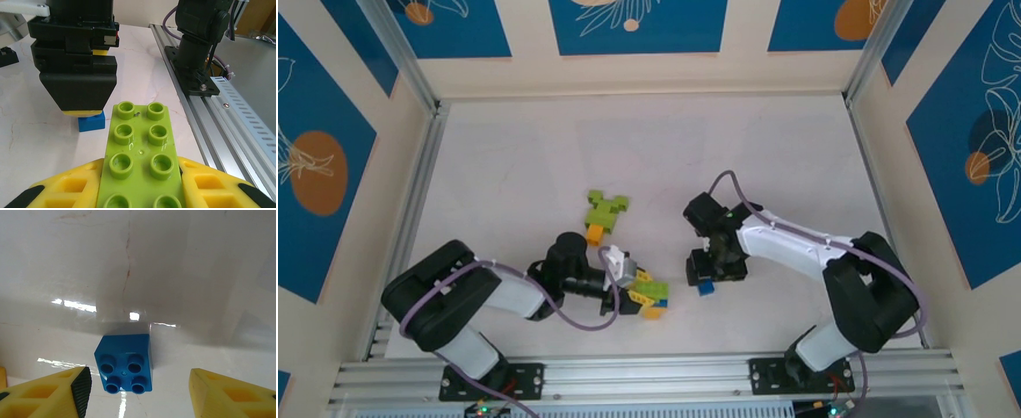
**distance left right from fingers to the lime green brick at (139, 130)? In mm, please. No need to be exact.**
1 left

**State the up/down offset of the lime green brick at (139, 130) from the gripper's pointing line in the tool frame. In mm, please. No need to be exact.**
25 up

